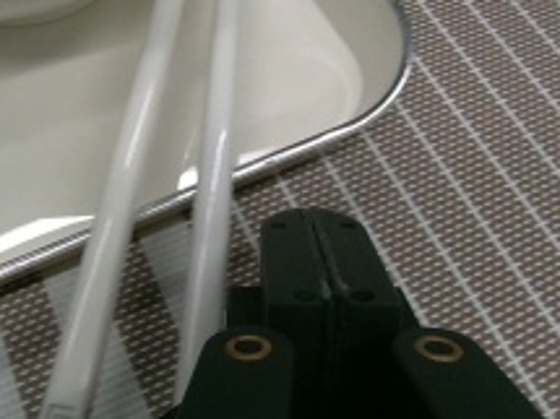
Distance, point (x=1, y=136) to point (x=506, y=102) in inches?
5.1 inches.
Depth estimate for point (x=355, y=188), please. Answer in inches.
5.4 inches.
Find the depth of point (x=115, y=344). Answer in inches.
4.6 inches.
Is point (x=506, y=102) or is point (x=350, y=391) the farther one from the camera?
Point (x=506, y=102).
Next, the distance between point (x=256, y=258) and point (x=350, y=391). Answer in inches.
1.6 inches.
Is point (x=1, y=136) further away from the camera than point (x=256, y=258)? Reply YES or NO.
YES.
